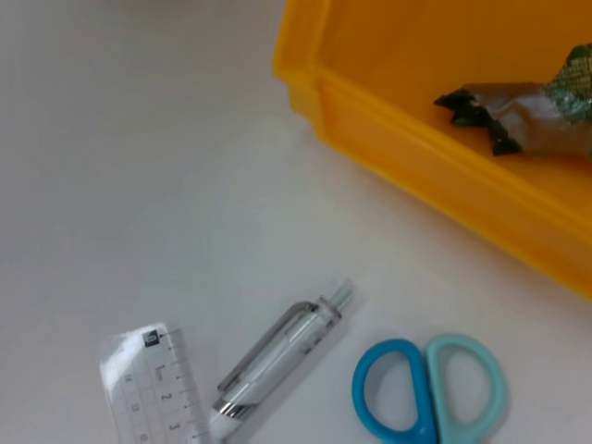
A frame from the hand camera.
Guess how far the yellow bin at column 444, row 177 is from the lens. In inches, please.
6.8

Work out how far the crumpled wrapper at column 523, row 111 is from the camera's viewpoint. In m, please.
0.206

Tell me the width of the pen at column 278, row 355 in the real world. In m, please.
0.016

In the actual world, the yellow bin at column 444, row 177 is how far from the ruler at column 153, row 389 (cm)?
12.2

